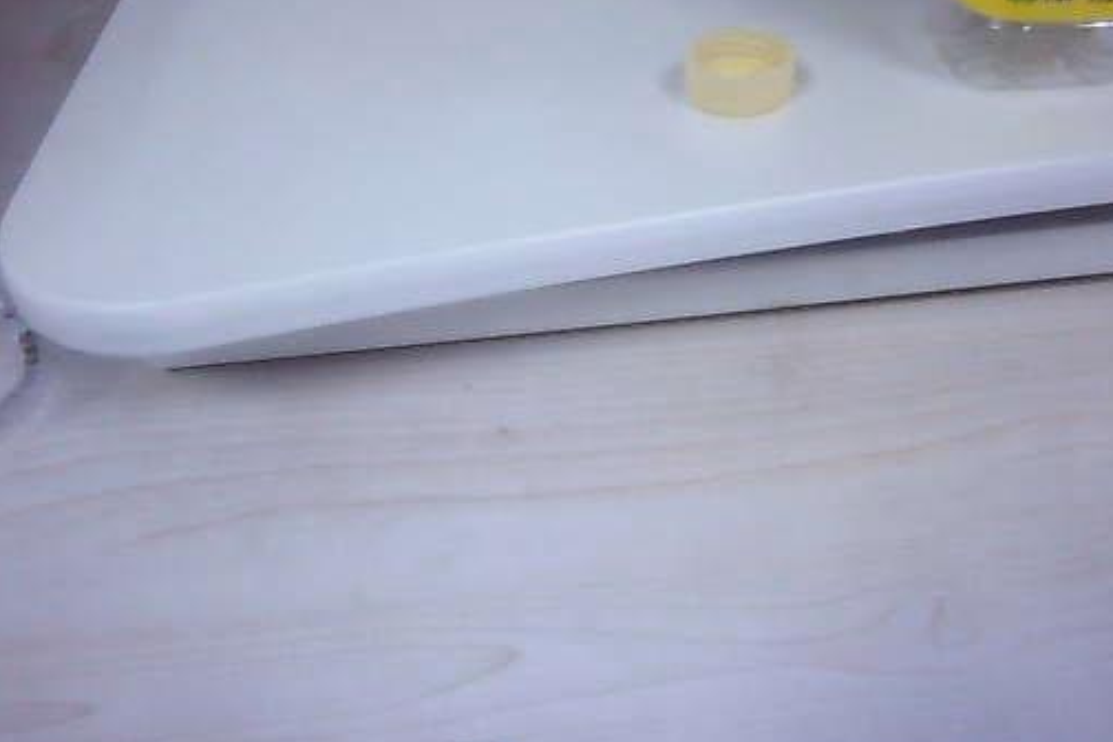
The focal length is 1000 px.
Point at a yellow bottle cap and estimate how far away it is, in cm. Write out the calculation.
Location: (743, 71)
Edges: (681, 73), (798, 73)
Size in pixels = 798 - 681 = 117 px
Actual size ~ 3.5 cm
Distance = focal length * actual size / size in pixels = 1000 * 3.5 / 117 = 29.9 cm
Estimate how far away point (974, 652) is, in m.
0.23
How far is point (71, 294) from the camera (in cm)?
25.1
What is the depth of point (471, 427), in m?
0.29
